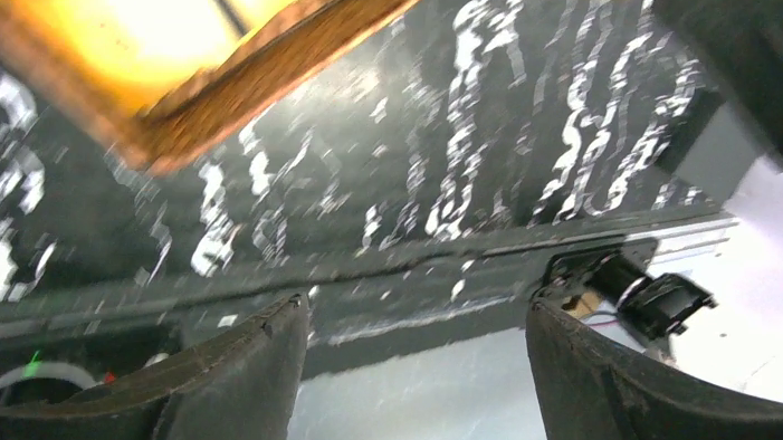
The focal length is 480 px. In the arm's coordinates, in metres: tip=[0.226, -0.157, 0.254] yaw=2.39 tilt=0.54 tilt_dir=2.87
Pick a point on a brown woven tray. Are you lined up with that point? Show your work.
Brown woven tray: pixel (334, 18)
Going straight down, the gripper lands at: (249, 81)
Error right in the picture ≈ 0.050 m
Error up in the picture ≈ 0.042 m
Picture right, in the arm's axes = (cos(yaw), sin(yaw)) = (cos(2.39), sin(2.39)) = (-0.731, 0.683)
Picture up, in the arm's axes = (-sin(yaw), cos(yaw)) = (-0.683, -0.731)
Move = error right × picture right + error up × picture up = 0.050 × (-0.731, 0.683) + 0.042 × (-0.683, -0.731) = (-0.065, 0.003) m
New position = tip + move = (0.226, -0.157) + (-0.065, 0.003) = (0.161, -0.154) m
Distance to move = √((-0.065)² + 0.003²) = 0.065 m
Lined up (within 0.02 m)? 0.065 ≥ 0.02, so no
